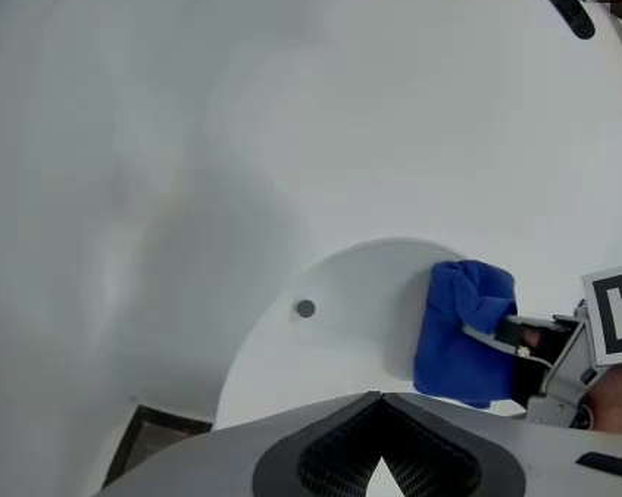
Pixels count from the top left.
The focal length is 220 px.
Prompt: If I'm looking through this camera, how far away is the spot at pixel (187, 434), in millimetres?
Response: Approximately 607 millimetres

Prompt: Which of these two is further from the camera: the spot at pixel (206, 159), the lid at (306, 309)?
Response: The spot at pixel (206, 159)

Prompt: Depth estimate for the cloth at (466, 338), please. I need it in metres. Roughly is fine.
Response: Approximately 0.17 metres

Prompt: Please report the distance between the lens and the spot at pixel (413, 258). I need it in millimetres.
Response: Approximately 207 millimetres

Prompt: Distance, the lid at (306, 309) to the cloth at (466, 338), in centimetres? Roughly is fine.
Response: Approximately 16 centimetres

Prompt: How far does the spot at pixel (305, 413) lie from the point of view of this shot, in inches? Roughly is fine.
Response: Approximately 3 inches

